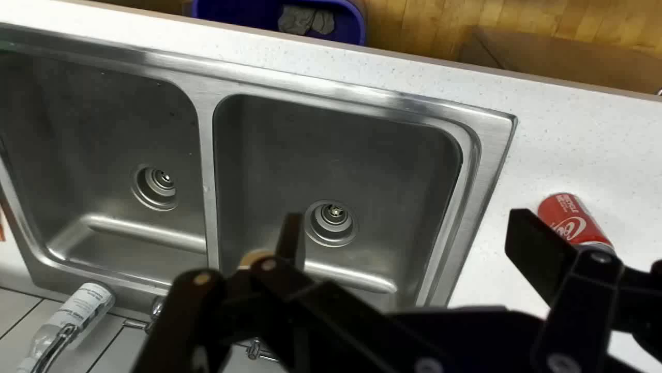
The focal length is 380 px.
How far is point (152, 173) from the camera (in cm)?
80.2
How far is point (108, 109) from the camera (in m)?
0.722
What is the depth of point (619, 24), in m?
1.119
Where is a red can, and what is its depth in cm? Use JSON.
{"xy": [566, 219], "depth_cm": 47.7}
